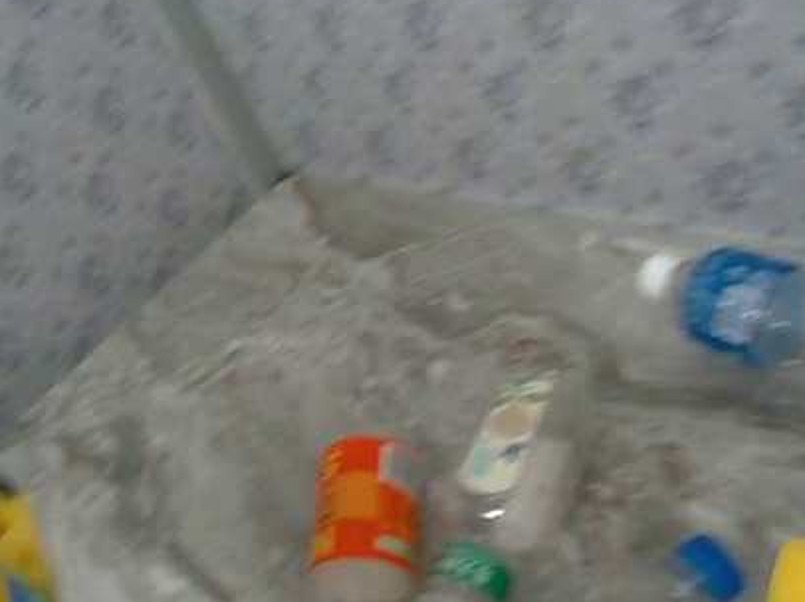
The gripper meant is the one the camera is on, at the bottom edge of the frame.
The gap from the gripper tips to the orange-label bottle is around 0.339m.
